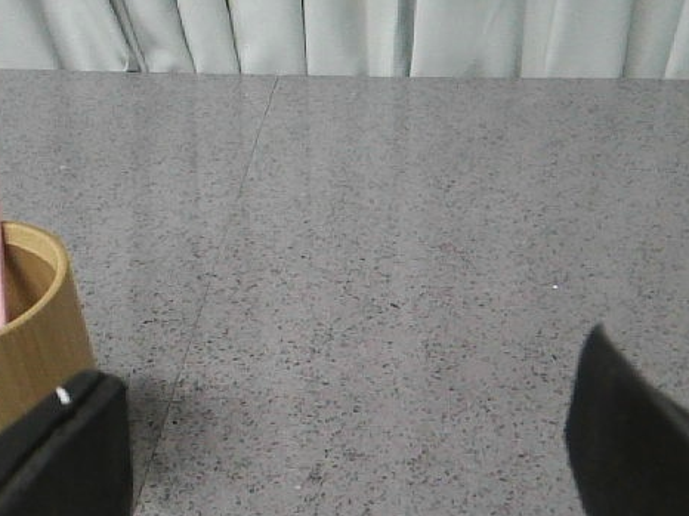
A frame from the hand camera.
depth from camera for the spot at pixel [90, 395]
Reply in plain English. From where the picture was taken, the spot at pixel [90, 395] is about 10.3 centimeters away.
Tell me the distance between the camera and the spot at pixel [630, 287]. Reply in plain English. The scene depth at the spot at pixel [630, 287] is 48.2 centimeters.
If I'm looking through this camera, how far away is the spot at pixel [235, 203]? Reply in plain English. The distance from the camera to the spot at pixel [235, 203] is 56.2 centimeters.
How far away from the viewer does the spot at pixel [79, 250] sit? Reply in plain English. In this image, the depth of the spot at pixel [79, 250] is roughly 51.4 centimeters.
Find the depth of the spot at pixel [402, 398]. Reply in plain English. From the viewpoint of this photo, the spot at pixel [402, 398] is 40.7 centimeters away.
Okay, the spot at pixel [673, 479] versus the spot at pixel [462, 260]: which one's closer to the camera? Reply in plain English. Of the spot at pixel [673, 479] and the spot at pixel [462, 260], the lower depth value goes to the spot at pixel [673, 479].
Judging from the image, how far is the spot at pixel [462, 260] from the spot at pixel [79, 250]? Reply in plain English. As the crow flies, the spot at pixel [462, 260] to the spot at pixel [79, 250] is 26.9 centimeters.
